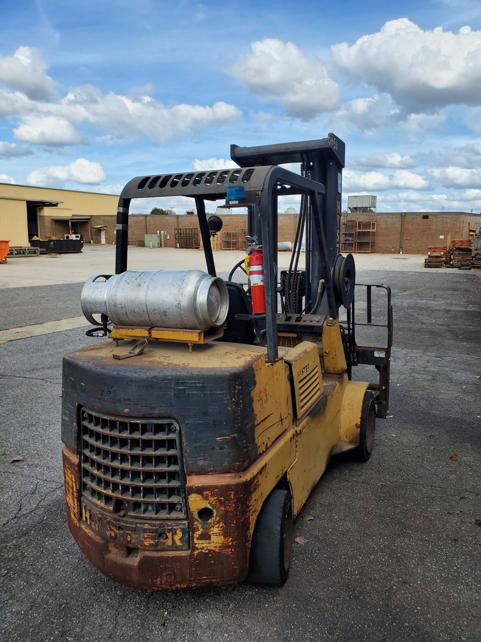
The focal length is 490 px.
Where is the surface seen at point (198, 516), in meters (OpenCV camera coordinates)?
(-0.21, 0.95, 2.40)

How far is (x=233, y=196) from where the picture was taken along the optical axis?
257 centimetres

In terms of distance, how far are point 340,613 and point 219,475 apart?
1.01m

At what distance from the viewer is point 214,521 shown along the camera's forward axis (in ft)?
7.85

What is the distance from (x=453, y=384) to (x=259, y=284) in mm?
4919

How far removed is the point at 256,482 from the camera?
8.17 feet

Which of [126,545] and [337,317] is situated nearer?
[126,545]

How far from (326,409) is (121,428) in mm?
1773

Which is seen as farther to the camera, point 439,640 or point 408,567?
point 408,567

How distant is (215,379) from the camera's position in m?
2.33

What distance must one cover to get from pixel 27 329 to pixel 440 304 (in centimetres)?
1128

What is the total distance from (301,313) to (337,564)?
2194 mm

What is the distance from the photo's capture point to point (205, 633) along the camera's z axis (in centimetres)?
246

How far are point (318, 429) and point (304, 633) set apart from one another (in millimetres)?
1351

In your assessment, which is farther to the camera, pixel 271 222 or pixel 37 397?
pixel 37 397

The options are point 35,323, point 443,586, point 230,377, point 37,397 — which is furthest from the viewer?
point 35,323

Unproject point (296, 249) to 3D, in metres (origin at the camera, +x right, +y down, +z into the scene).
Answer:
(0.57, -0.73, 5.02)

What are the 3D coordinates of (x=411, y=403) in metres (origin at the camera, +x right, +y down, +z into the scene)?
(2.07, 0.99, 5.95)

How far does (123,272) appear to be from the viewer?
2.99 meters

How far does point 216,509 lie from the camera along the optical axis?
7.82 ft

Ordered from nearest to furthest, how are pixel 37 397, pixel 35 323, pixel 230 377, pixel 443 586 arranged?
pixel 230 377
pixel 443 586
pixel 37 397
pixel 35 323

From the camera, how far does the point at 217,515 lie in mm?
2391

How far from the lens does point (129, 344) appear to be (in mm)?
2908
